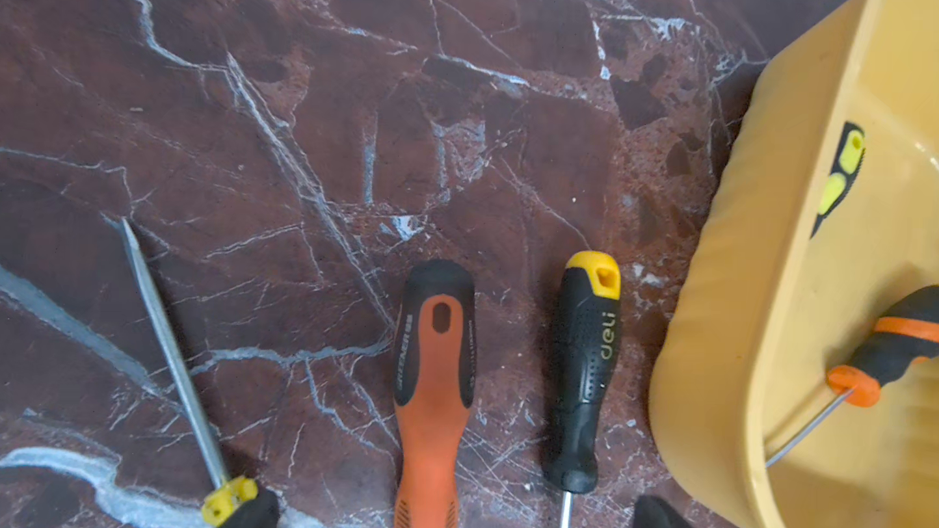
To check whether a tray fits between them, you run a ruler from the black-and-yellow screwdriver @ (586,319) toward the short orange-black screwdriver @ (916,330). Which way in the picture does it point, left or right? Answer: right
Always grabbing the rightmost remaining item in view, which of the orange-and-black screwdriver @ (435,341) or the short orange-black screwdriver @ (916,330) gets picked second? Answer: the orange-and-black screwdriver
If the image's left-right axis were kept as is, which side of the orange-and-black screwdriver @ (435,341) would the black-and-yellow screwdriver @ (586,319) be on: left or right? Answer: right
